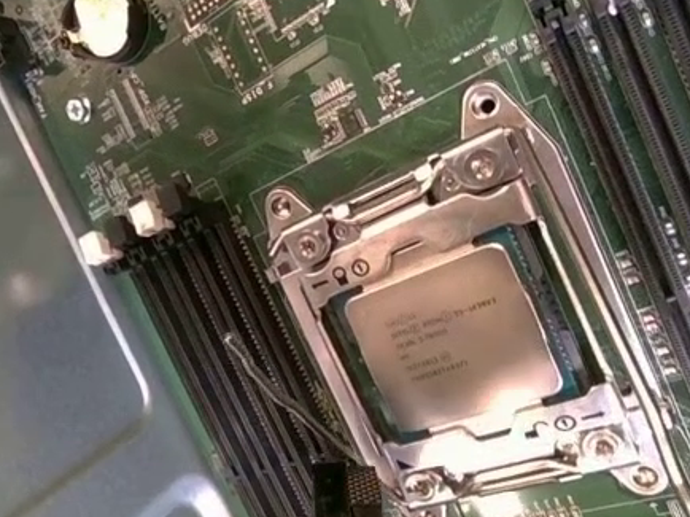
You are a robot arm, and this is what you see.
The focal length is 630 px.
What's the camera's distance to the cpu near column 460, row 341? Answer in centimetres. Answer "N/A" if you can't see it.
Maybe 14.9 centimeters.
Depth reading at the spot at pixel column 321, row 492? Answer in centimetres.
That's 14.0 centimeters.
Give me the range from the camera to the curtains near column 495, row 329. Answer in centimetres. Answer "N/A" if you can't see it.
N/A
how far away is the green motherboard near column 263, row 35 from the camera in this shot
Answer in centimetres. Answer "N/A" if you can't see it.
I'd say 15.7 centimeters.
